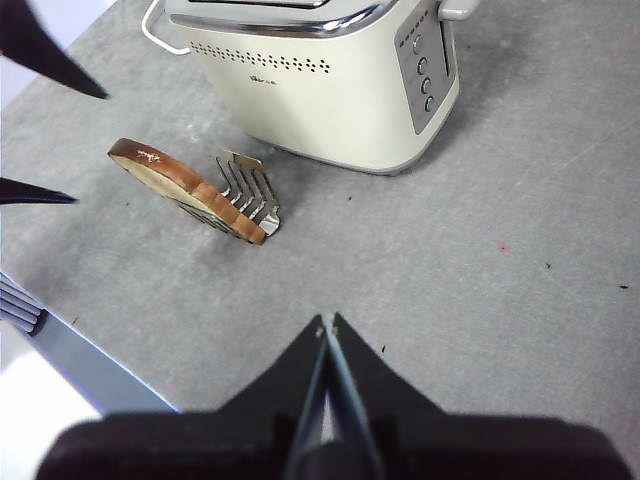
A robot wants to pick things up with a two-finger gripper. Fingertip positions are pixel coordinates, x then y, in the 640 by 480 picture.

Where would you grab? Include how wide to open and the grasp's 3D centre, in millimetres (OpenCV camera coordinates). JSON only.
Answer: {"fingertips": [[151, 196], [176, 157]], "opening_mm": 44, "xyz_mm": [-146, -55, 402]}

